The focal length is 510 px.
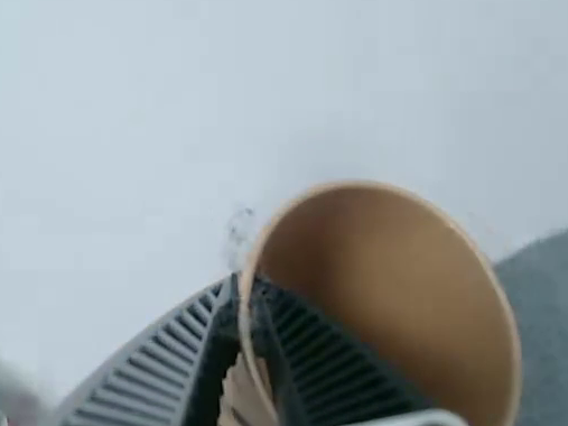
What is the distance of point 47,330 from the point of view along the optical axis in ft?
1.355

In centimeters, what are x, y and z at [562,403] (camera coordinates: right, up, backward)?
(21.1, -14.3, -39.5)

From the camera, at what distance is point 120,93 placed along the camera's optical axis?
360 millimetres

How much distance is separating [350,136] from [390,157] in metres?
0.037

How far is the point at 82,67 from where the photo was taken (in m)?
0.354

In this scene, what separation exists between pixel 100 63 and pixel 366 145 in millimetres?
202

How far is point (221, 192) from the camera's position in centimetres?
38.9

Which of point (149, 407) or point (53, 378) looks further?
point (53, 378)

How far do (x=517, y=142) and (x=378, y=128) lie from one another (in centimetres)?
11.0

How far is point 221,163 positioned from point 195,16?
0.344 ft

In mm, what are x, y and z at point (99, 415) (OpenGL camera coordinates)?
(-30, -32, -83)

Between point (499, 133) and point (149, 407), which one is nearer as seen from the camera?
point (149, 407)

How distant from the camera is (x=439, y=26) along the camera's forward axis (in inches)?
14.00

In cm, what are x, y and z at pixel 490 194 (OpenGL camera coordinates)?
(16.6, 1.5, -41.4)

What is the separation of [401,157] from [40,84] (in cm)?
27.0

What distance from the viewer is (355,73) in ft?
1.199

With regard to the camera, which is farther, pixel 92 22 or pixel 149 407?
pixel 92 22

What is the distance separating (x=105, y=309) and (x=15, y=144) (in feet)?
0.475

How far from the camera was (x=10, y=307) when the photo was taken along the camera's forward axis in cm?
40.4

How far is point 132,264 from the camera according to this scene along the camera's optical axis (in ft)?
1.320

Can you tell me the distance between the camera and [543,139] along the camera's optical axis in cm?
39.6
